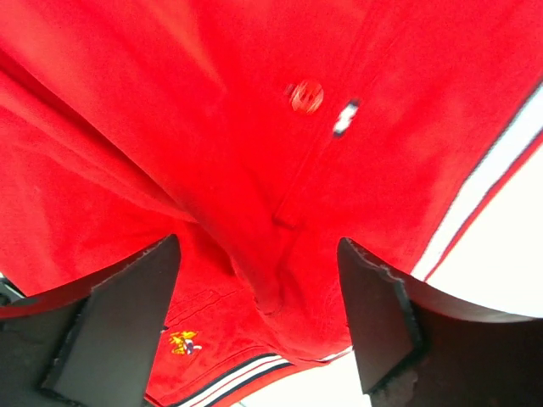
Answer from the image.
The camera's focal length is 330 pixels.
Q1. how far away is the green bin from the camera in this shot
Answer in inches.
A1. I can't tell, because I don't see any green bin.

